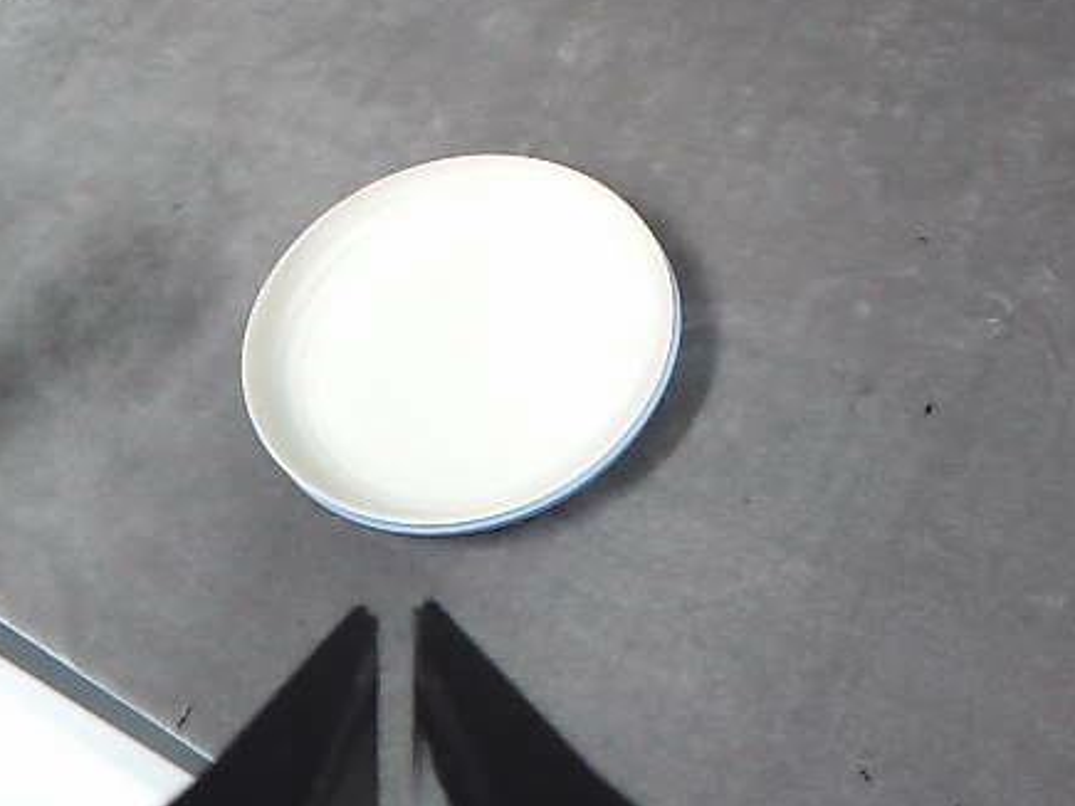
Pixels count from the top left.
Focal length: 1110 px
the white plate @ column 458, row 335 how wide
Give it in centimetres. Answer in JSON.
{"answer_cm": 19.9}
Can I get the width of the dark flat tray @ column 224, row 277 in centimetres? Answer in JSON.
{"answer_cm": null}
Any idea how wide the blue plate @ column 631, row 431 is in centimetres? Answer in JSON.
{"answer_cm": 19.8}
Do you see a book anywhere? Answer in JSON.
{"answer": false}
